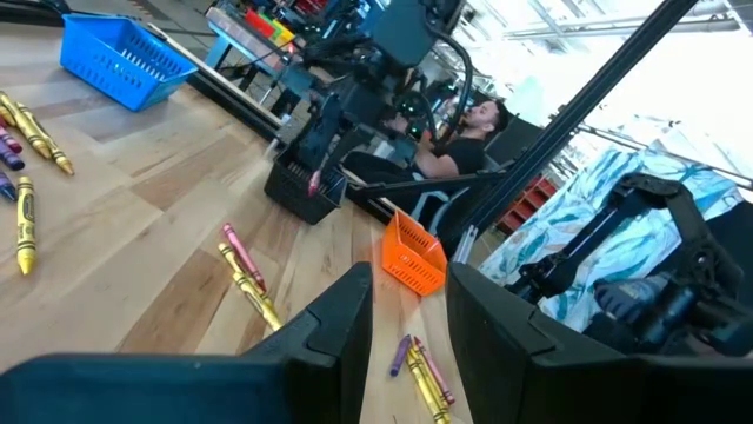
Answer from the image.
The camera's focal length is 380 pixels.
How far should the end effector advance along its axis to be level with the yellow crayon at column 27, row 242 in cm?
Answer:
It's 13.0 cm.
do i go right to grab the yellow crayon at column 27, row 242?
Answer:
no
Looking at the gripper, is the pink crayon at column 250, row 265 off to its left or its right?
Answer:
The answer is left.
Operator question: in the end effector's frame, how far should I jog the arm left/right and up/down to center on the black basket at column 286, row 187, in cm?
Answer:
Go 14.1 cm left and 9.0 cm down.
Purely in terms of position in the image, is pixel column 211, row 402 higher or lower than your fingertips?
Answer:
In the image, pixel column 211, row 402 appears lower than the fingertips.
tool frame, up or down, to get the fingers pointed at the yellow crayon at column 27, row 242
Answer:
Move down.
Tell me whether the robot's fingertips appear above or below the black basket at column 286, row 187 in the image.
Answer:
The robot's fingertips appear below the black basket at column 286, row 187 in the image.
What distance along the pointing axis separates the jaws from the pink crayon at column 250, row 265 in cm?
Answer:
Around 24.8 cm forward.
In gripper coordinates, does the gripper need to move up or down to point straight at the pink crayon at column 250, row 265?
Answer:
Move the gripper down.
